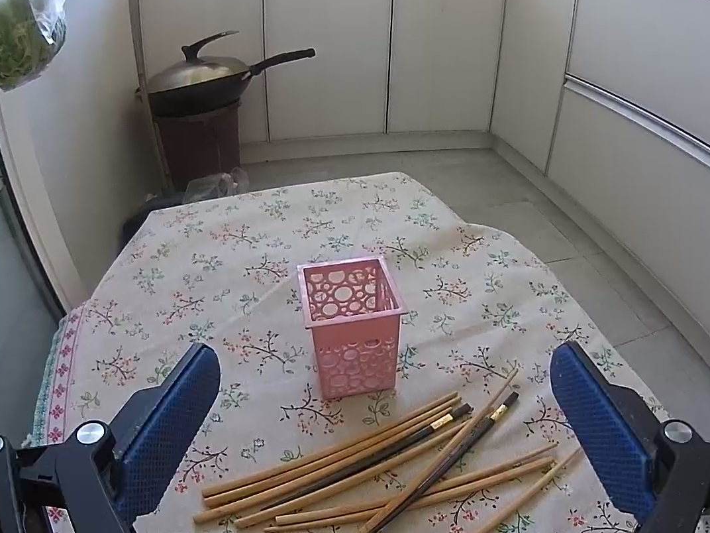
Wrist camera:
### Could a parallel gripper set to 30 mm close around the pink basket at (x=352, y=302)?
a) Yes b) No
b) No

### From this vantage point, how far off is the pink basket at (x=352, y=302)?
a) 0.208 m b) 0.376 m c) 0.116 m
b) 0.376 m

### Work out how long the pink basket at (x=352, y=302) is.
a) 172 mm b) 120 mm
b) 120 mm

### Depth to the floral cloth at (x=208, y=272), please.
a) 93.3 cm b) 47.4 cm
b) 47.4 cm

